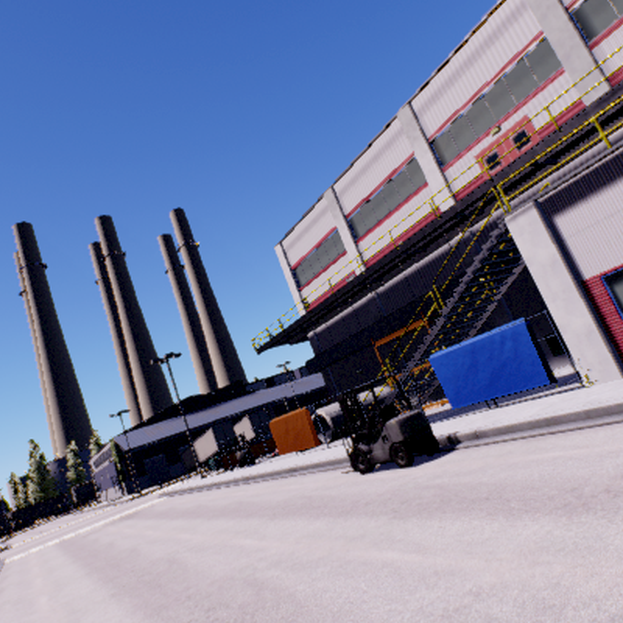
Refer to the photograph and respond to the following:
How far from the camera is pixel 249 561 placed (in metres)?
8.82

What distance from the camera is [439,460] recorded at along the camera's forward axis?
1179cm

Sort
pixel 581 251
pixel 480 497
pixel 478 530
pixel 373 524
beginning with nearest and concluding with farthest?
pixel 478 530
pixel 480 497
pixel 373 524
pixel 581 251

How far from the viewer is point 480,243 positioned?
24521 millimetres

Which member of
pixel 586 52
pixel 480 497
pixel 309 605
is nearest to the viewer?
pixel 309 605

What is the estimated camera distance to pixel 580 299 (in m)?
12.8

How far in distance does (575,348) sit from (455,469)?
5.43 meters

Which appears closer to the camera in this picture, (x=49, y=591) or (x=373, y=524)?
(x=373, y=524)

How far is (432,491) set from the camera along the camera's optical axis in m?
9.09

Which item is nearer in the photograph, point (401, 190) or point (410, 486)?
point (410, 486)

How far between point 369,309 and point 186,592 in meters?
25.0

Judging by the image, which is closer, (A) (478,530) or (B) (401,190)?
(A) (478,530)

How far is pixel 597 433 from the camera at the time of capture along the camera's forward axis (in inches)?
351

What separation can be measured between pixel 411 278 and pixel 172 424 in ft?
169

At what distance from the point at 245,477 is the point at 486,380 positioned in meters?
13.9

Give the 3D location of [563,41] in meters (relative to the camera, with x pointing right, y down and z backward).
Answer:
(9.68, -10.48, -19.40)

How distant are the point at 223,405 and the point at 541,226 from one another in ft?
219

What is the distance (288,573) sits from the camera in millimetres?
7280

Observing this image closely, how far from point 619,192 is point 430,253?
49.4ft

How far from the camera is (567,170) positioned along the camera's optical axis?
20.5 m

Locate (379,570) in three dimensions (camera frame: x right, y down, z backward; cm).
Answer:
(80, 310, -611)

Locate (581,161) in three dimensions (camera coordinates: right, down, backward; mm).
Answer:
(10635, -5978, -20002)

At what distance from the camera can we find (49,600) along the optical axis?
12.2 m
